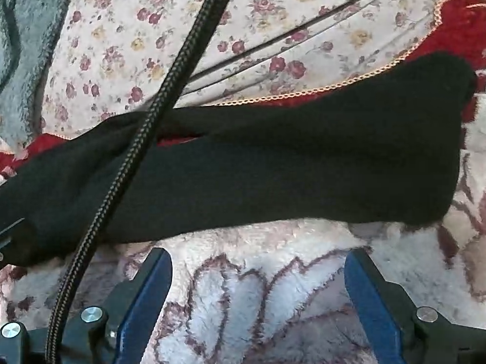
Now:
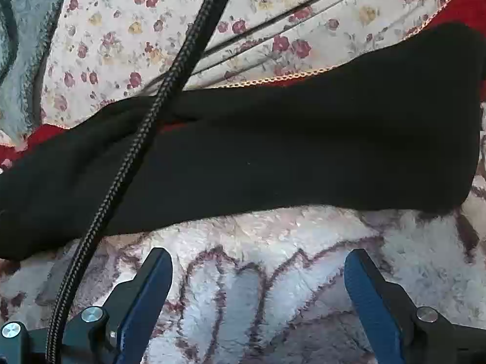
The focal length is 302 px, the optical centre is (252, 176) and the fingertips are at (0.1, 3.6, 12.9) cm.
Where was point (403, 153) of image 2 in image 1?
[389, 171]
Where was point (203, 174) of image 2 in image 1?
[207, 188]
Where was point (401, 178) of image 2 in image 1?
[388, 193]
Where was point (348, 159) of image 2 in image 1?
[340, 176]
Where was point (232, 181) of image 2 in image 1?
[234, 195]
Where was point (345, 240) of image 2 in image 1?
[337, 249]
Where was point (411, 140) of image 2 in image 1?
[396, 159]
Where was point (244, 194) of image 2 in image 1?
[245, 205]
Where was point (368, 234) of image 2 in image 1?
[357, 244]
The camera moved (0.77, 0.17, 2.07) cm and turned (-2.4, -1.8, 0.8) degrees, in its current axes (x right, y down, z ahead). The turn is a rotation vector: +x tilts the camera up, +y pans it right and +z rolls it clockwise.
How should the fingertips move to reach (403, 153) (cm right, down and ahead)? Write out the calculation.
Same point in image 1: (389, 171)
Lens distortion: too large to triangulate
Depth by eye ≈ 17.1 cm
Right of the camera ≈ 9.4 cm
Down from the camera ≈ -1.4 cm
Offset = (right, down, depth) - fingertips = (9.4, -1.4, 17.1) - (0.1, 3.6, 12.9) = (9.3, -5.0, 4.2) cm
If I closed now, would that point be between the fingertips? no
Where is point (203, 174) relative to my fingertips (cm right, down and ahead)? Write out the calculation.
Same point in image 1: (207, 188)
Lens distortion: small
With the camera's turn undone = (207, 188) rotated by (2.4, 1.8, -0.8) degrees = (217, 176)
Parallax in x = 217 - 203 = 14 px
Pixels from centre = 217 - 252 = -35 px
Depth = (focal length * move right - pixels from centre * move ahead) / parallax = (302 * 0.77 - (-35) * 2.07) / 14 = (232.54 - (-72.45)) / 14 = 304.99 / 14 = 21.8 cm
Right of the camera = (x - centre x) * depth / focal length = (203 - 252) * 21.8 / 302 = -3.5 cm
Down from the camera = (y - centre y) * depth / focal length = (174 - 176) * 21.8 / 302 = -0.1 cm
Offset = (right, down, depth) - fingertips = (-3.5, -0.1, 21.8) - (0.1, 3.6, 12.9) = (-3.6, -3.7, 8.9) cm
If I closed now, would that point be between the fingertips? no
